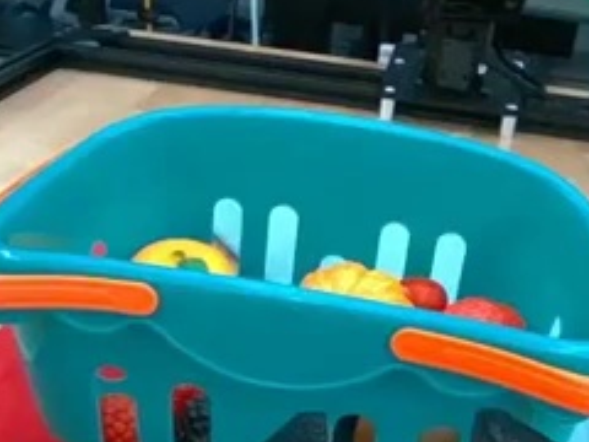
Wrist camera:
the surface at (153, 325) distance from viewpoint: 0.234 m
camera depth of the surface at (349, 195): 0.373 m
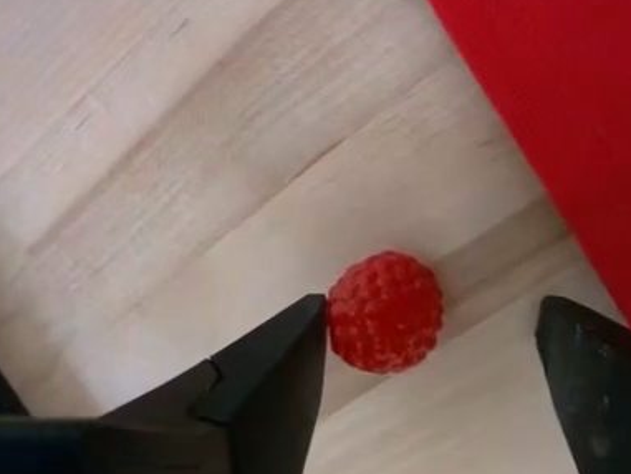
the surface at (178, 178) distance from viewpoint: 0.117 m
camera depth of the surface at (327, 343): 0.111 m
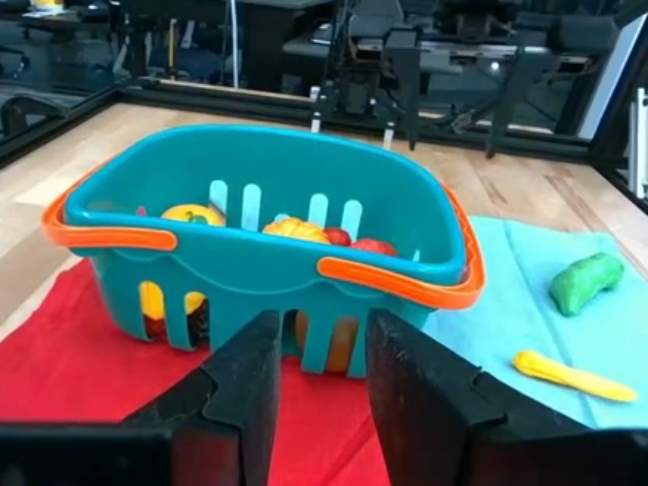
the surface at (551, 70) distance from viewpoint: 0.367 m
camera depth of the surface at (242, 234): 0.222 m
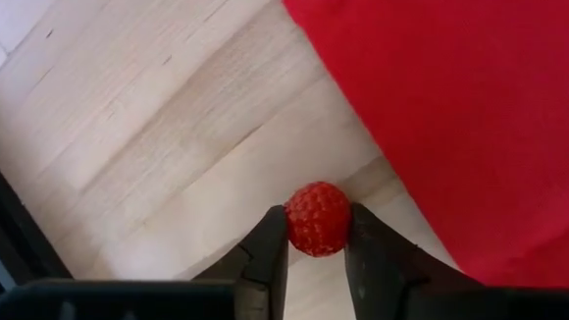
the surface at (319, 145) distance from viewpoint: 0.102 m
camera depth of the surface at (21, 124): 0.128 m
